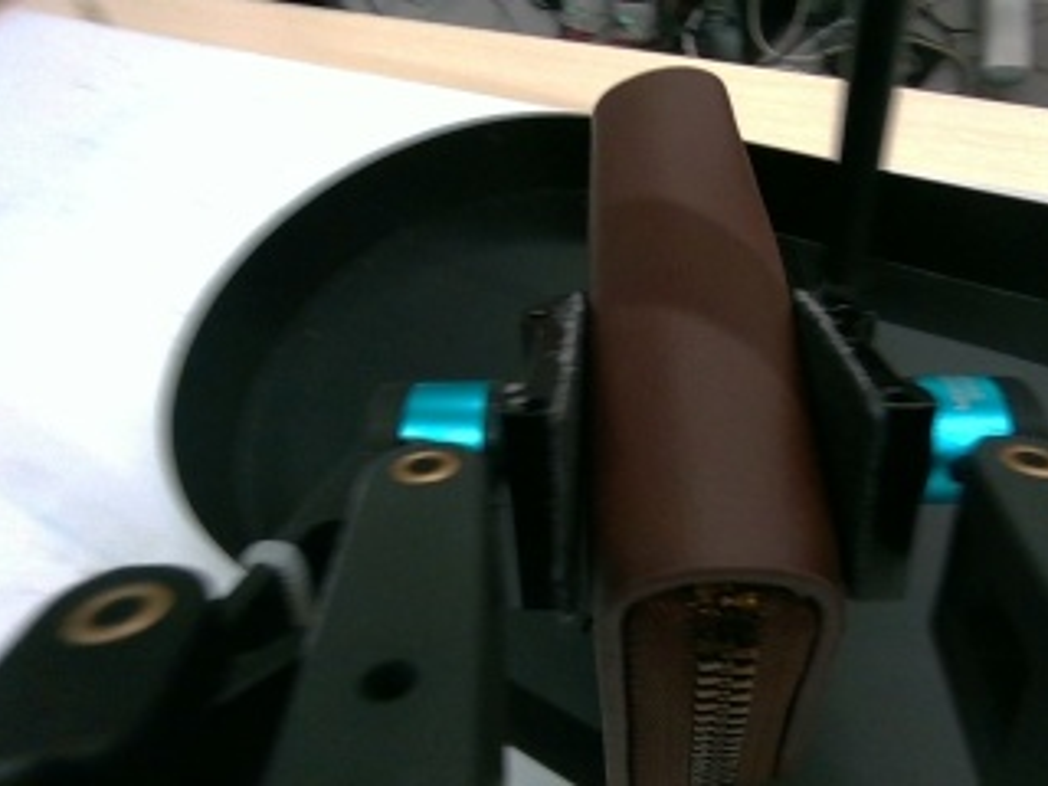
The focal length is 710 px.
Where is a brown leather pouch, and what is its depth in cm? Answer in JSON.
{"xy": [715, 600], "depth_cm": 8.2}
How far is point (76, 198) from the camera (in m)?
0.288
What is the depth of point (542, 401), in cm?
8.1
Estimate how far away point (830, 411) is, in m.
0.090
